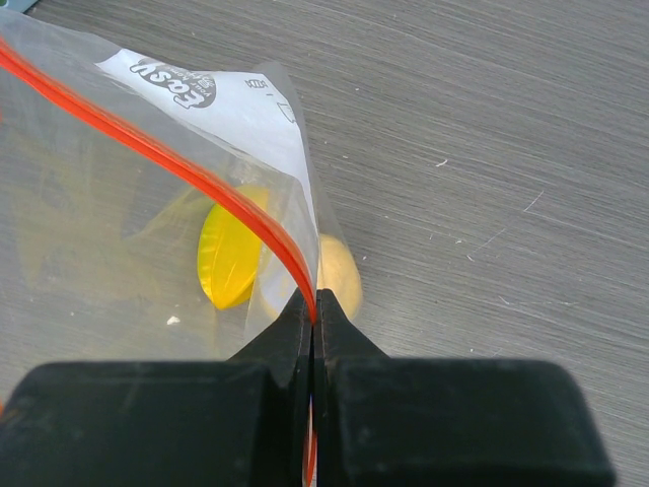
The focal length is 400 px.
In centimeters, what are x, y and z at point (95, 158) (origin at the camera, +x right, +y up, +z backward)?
(-19.1, 7.7, -33.9)

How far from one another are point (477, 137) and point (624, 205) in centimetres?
15.5

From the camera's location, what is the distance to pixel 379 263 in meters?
0.35

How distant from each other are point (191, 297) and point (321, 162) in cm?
16.2

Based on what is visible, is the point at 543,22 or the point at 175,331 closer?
the point at 175,331

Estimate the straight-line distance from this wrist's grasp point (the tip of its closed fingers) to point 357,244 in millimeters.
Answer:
204

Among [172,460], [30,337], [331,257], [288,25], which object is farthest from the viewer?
[288,25]

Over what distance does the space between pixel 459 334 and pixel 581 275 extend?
0.13 meters

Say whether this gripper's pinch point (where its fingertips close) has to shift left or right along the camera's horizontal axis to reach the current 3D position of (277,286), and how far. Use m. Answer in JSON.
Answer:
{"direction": "left", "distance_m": 0.020}

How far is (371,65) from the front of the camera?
14.30 inches

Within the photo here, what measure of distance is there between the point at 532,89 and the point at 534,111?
0.068 ft

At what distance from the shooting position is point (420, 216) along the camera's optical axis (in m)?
0.35

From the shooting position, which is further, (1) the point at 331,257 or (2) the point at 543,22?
(2) the point at 543,22

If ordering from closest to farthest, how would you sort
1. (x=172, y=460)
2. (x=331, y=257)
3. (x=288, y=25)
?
(x=172, y=460) < (x=331, y=257) < (x=288, y=25)

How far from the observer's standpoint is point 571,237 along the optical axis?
365mm

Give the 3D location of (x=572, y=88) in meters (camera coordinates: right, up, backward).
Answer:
(0.242, 0.152, -0.376)

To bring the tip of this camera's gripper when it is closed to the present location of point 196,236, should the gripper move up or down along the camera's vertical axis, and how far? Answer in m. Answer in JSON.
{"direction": "up", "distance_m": 0.027}

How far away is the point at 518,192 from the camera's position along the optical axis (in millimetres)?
364

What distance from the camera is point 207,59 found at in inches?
13.82

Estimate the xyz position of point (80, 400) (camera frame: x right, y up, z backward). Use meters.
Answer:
(-0.020, -0.013, -0.033)

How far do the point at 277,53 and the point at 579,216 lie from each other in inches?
12.44

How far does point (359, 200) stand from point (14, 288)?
29.8cm

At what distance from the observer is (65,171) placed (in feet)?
1.10

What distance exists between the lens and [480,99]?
36.8 centimetres

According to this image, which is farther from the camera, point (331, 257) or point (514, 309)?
point (514, 309)

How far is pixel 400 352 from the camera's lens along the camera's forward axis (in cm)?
34.5

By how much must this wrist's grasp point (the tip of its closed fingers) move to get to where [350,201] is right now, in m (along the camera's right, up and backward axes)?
(0.030, 0.059, -0.203)
